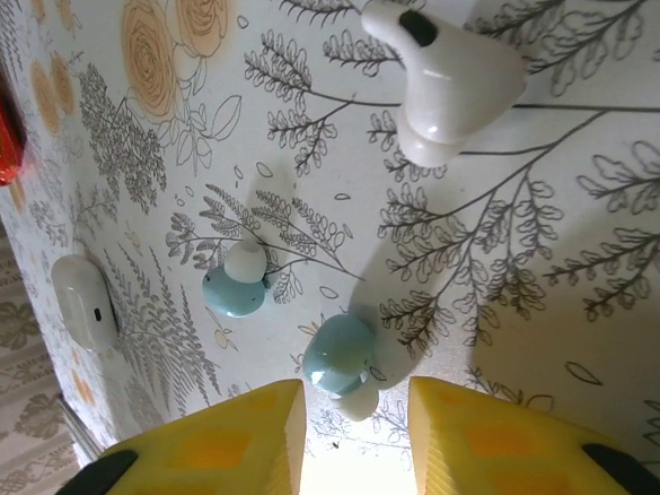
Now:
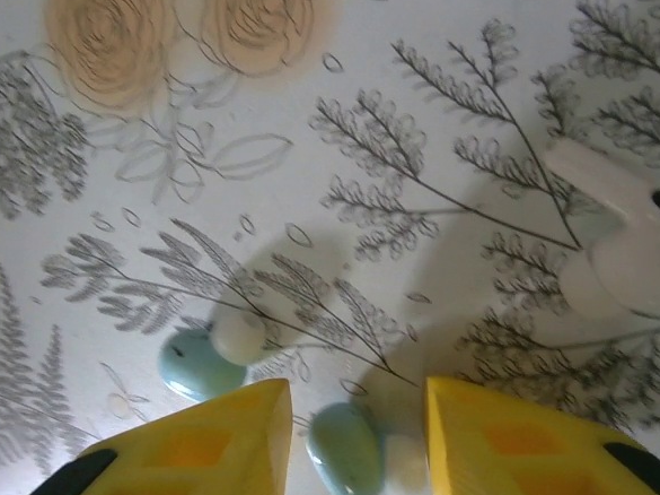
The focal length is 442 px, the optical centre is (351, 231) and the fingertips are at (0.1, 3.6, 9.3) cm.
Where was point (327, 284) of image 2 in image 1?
[289, 204]
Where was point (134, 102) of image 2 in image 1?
[170, 106]
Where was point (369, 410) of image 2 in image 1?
[342, 310]
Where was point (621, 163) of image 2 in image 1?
[437, 1]
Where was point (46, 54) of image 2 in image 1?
[131, 94]
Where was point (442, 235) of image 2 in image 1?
[339, 133]
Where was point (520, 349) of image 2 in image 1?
[423, 223]
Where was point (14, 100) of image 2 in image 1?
[129, 132]
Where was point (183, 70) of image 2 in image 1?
[182, 71]
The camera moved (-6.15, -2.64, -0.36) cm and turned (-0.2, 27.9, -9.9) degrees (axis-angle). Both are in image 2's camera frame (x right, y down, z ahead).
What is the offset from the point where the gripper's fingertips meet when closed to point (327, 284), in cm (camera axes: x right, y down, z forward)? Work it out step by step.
In image 1: (289, 204)
Lens distortion: small
With the camera's turn undone = (289, 204) rotated by (0.2, -27.9, 9.9) degrees = (40, 162)
Shift in x = 40 - 327 = -287 px
Pixels from centre = 40 - 351 = -311 px
Depth = (focal length * move right - pixels from centre * move ahead) / shift = (442 * (-6.15) - (-311) * (-0.36)) / (-287) = (-2718.3 - 111.96) / (-287) = -2830.26 / (-287) = 9.9 cm
Right of the camera = (x - centre x) * depth / focal length = (327 - 351) * 9.9 / 442 = -0.5 cm
Down from the camera = (y - centre y) * depth / focal length = (284 - 231) * 9.9 / 442 = 1.2 cm
From the fingertips = (right, down, depth) - fingertips = (-0.5, 1.2, 9.9) - (0.1, 3.6, 9.3) = (-0.6, -2.4, 0.6) cm
Would closing now pinch that exact spot? no
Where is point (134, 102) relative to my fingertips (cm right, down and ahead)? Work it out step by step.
In image 1: (170, 106)
Lens distortion: small
With the camera's turn undone = (170, 106) rotated by (0.2, -27.9, 9.9) degrees = (-135, -14)
Shift in x = -135 - 134 = -269 px
Pixels from centre = -135 - 351 = -486 px
Depth = (focal length * move right - pixels from centre * move ahead) / shift = (442 * (-6.15) - (-486) * (-0.36)) / (-269) = (-2718.3 - 174.96) / (-269) = -2893.26 / (-269) = 10.8 cm
Right of the camera = (x - centre x) * depth / focal length = (134 - 351) * 10.8 / 442 = -5.3 cm
Down from the camera = (y - centre y) * depth / focal length = (102 - 231) * 10.8 / 442 = -3.2 cm
From the fingertips = (right, down, depth) - fingertips = (-5.3, -3.2, 10.8) - (0.1, 3.6, 9.3) = (-5.4, -6.8, 1.5) cm
Would closing now pinch that exact spot? no
